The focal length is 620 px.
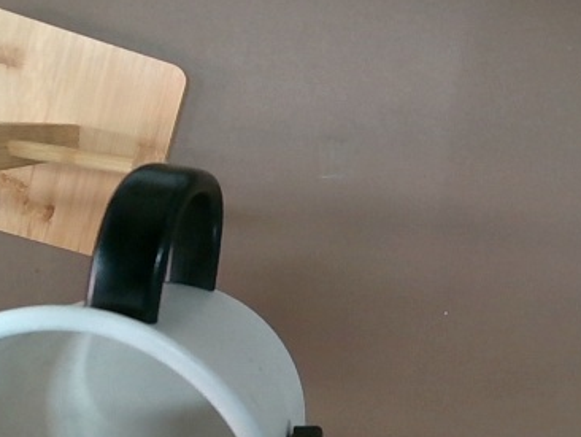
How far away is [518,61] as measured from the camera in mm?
486

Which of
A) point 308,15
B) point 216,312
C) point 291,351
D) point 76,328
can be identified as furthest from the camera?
point 291,351

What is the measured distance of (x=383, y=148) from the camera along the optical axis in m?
0.49

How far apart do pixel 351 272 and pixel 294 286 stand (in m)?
0.05

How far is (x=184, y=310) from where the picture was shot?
6.27 inches

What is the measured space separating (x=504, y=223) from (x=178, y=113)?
278mm

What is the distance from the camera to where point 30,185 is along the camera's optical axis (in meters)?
0.48

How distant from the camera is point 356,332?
513mm

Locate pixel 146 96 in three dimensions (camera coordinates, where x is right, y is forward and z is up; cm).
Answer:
(-10.8, 47.3, 9.2)

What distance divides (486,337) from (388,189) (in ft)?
0.51

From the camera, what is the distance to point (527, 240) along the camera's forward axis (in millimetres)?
507

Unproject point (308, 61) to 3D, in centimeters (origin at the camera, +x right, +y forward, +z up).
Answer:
(1.5, 48.0, 12.2)

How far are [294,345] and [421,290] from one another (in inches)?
4.56

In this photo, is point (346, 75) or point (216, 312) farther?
point (346, 75)

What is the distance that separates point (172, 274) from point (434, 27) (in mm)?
366

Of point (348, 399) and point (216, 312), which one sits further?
point (348, 399)

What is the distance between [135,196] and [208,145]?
0.35m

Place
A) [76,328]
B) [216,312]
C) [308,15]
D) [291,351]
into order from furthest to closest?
[291,351]
[308,15]
[216,312]
[76,328]

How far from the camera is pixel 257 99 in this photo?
483 millimetres

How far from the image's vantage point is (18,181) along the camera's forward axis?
48.1 cm

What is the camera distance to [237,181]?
0.49 m

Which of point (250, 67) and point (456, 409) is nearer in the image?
point (250, 67)

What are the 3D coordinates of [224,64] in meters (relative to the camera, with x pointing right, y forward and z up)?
(-0.050, 0.479, 0.118)
